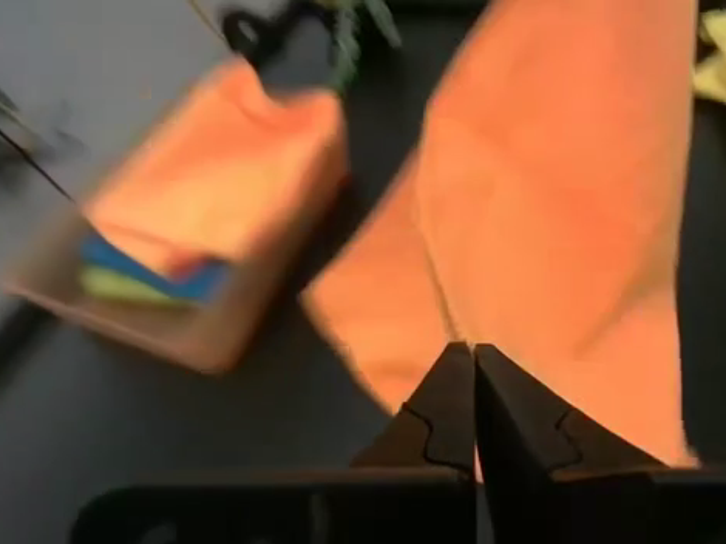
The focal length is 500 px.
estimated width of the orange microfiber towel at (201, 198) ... 19.6 cm
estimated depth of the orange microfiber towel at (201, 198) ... 40.8 cm
